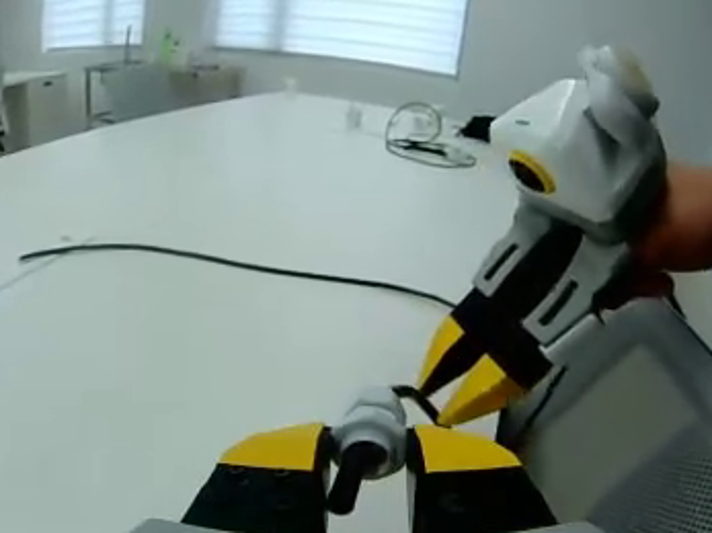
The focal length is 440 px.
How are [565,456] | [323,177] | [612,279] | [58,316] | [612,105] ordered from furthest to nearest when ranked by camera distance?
[323,177]
[58,316]
[565,456]
[612,279]
[612,105]

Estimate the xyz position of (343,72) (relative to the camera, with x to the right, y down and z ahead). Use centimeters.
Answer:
(-7.9, -117.3, 244.9)

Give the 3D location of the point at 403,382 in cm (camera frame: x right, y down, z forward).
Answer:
(4.4, 11.1, 40.3)

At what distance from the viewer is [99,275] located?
480mm

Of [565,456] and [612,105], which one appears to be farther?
[565,456]

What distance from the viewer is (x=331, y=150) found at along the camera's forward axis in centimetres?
112.2

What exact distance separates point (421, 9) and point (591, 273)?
2.420 meters

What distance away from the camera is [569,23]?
1.794 meters

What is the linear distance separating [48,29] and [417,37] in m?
4.091

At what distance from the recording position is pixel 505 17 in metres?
1.929

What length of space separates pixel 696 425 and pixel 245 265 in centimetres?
51.3

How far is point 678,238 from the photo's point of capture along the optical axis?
181 millimetres

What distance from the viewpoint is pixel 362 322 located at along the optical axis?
0.480 m

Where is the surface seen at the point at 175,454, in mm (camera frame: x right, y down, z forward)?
(-139, 147, 293)

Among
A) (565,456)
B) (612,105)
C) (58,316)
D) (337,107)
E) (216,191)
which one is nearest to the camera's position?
(612,105)

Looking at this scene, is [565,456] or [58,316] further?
[58,316]

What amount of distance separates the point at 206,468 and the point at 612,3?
246.6 cm

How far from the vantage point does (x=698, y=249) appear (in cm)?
18.0

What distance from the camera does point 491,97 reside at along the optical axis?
7.077 feet

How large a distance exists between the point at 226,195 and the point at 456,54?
1916 millimetres

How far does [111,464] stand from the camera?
27.0 cm

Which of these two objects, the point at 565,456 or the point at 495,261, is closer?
the point at 495,261

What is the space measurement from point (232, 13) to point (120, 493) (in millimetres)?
3052
